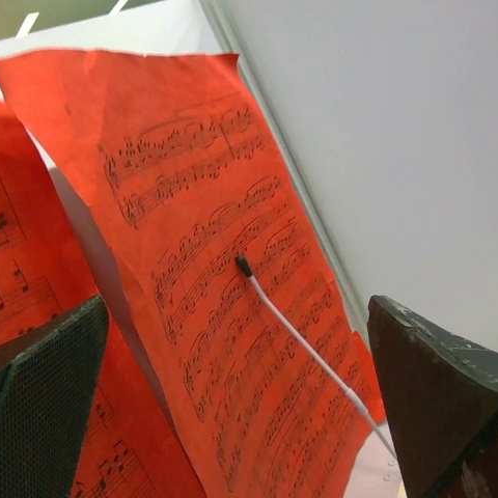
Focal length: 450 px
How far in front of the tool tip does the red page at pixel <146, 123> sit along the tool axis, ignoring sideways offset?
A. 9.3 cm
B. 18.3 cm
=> A.
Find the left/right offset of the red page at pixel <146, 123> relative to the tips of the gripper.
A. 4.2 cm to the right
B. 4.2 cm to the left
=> B.
